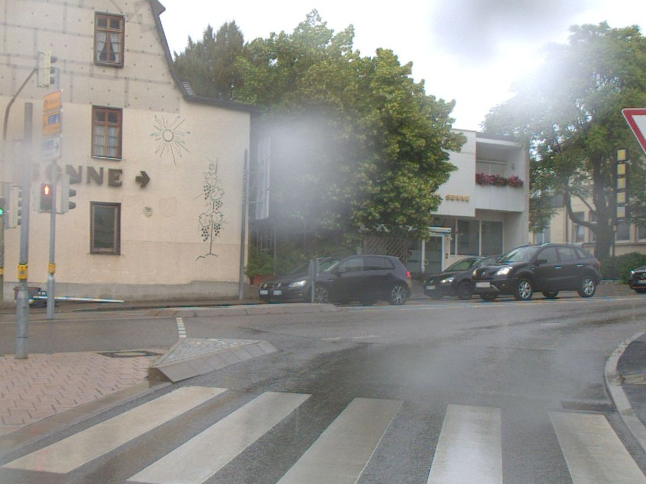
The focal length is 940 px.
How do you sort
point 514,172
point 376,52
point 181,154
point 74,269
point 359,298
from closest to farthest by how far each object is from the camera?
point 359,298 < point 74,269 < point 181,154 < point 376,52 < point 514,172

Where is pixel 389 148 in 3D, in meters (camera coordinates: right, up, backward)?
(2.46, 3.35, -35.36)

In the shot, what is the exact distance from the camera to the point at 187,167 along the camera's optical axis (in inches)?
1266

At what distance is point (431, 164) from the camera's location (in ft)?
123

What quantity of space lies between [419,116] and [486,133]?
10.9 m

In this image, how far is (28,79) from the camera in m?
29.4

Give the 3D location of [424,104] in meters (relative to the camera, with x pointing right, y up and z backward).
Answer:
(4.22, 5.48, -39.76)

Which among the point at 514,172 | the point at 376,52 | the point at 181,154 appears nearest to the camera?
the point at 181,154

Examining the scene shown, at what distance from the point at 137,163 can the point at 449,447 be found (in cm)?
2522

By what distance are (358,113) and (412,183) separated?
125 inches

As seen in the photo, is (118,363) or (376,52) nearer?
(118,363)

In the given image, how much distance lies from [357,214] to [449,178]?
11342 millimetres

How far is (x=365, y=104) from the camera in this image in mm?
36155

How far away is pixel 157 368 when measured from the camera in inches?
403

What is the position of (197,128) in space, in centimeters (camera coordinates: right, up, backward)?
(-437, 378, -3240)

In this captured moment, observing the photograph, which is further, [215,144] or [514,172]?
[514,172]

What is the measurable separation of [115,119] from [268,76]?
20.6 feet

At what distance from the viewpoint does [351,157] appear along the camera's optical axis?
36.1 meters

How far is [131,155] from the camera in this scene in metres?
31.1

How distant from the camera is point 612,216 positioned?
157ft

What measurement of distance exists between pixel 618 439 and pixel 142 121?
84.1 feet

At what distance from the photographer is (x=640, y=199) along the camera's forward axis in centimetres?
4652
